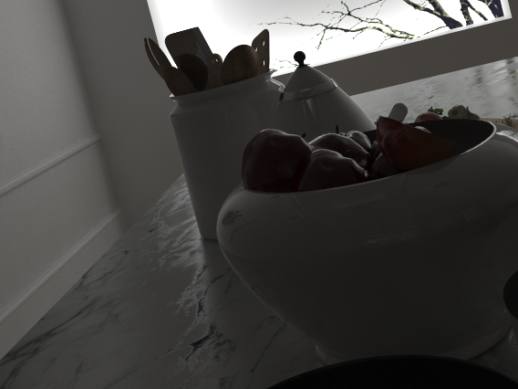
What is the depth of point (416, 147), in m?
0.578
